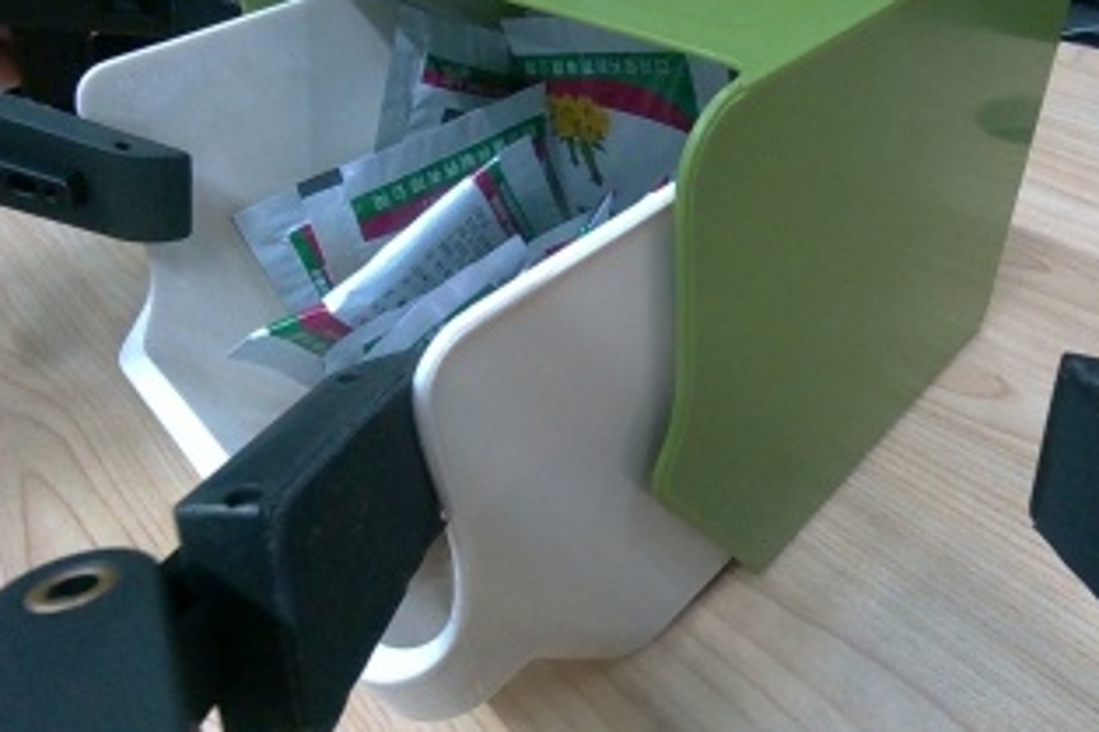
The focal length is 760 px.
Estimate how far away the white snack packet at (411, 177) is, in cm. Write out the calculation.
Actual size: about 8.0 cm
Edge pixels: (265, 266), (544, 98)
Size in the image = sqrt((544 - 265)^2 + (266 - 98)^2) = 326 px
Distance = focal length * actual size / size in the image = 760 * 8.0 / 326 = 18.7 cm
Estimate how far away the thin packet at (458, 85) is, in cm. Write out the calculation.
Actual size: about 3.0 cm
Edge pixels: (390, 74), (508, 94)
Size in the image = sqrt((508 - 390)^2 + (94 - 74)^2) = 120 px
Distance = focal length * actual size / size in the image = 760 * 3.0 / 120 = 19.0 cm
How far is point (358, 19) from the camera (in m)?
0.19
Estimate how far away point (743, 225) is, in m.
0.11
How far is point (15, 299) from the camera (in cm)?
30.9
